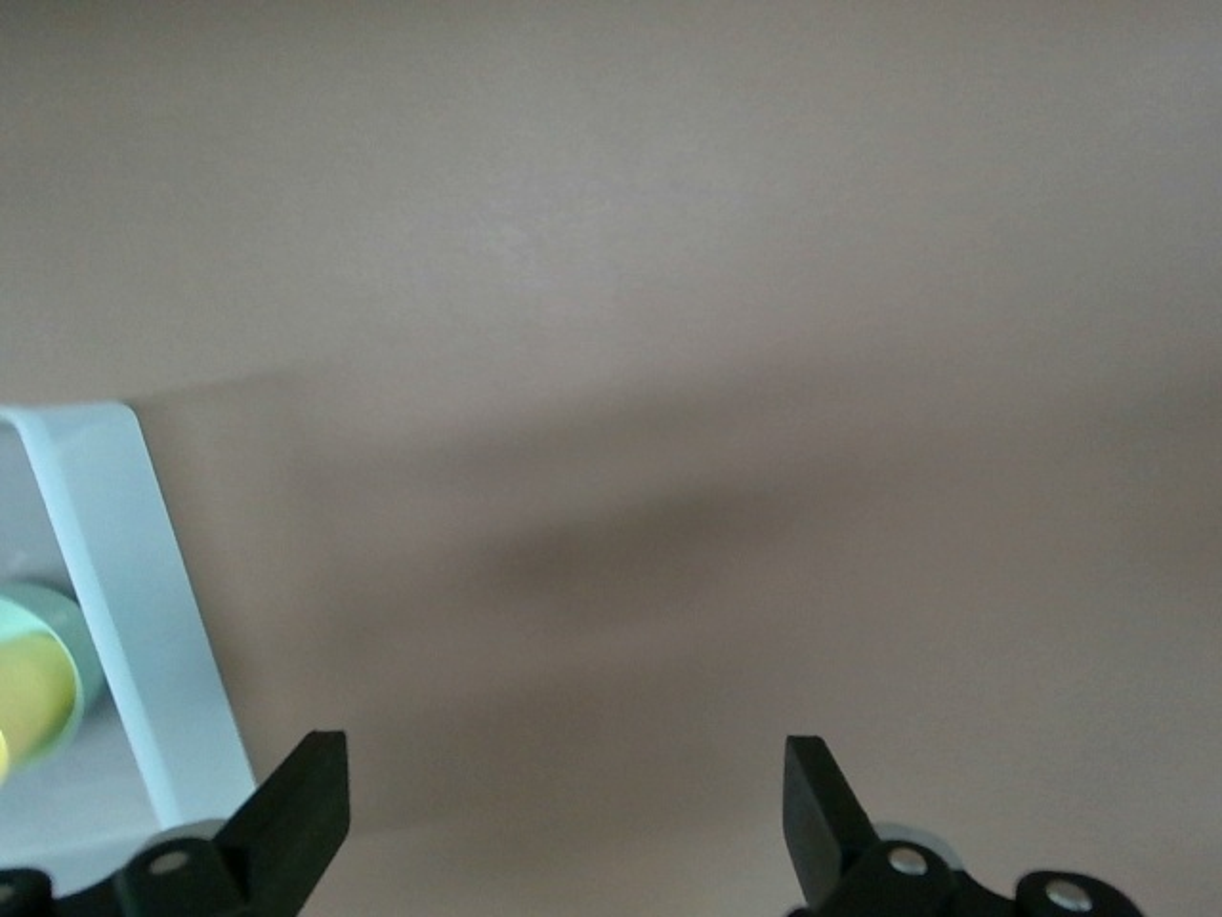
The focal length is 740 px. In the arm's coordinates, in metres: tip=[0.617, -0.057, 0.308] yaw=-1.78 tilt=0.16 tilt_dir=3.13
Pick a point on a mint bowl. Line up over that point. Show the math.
Mint bowl: pixel (75, 642)
Spot straight below the gripper: (583, 441)
Error right in the image ≈ -0.318 m
Error up in the image ≈ -0.109 m
Image right, in the arm's axes = (cos(yaw), sin(yaw)) = (cos(-1.78), sin(-1.78)) = (-0.208, -0.978)
Image up, in the arm's axes = (-sin(yaw), cos(yaw)) = (0.978, -0.208)
Move = error right × image right + error up × image up = -0.318 × (-0.208, -0.978) + (-0.109) × (0.978, -0.208) = (-0.040, 0.334) m
Goal = tip + move = (0.617, -0.057) + (-0.040, 0.334) = (0.577, 0.277) m
Distance to move = √((-0.040)² + 0.334²) = 0.336 m
Lined up before moving (within 0.02 m)? 0.336 ≥ 0.02, so no
